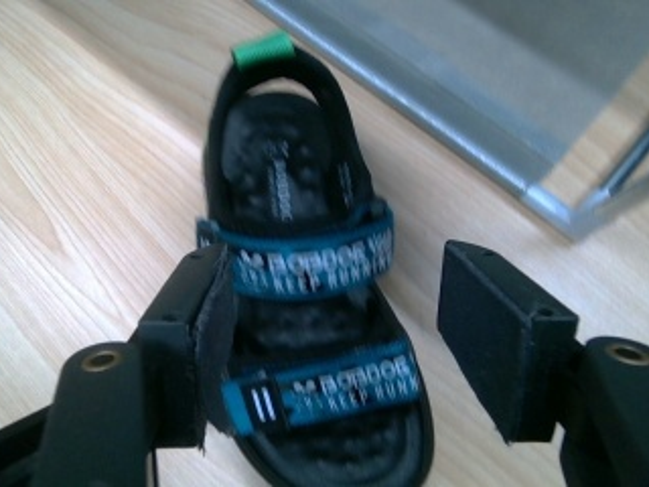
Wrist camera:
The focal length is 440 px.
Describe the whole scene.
A single black sandal with teal lettered straps and a green tab at the heel rests on a pale wood-grain surface. Black gripper jaws reach in from the lower left and lower right, on either side of it. A grey metal-edged frame is partly visible at the upper right.
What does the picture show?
A dark strapped sandal lies on a light wood-grain surface between the two black jaws of a gripper.
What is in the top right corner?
Part of a grey metal-framed object
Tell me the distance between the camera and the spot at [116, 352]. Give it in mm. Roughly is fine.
Maybe 67 mm.
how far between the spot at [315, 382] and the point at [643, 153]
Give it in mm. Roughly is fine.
Looks like 213 mm.
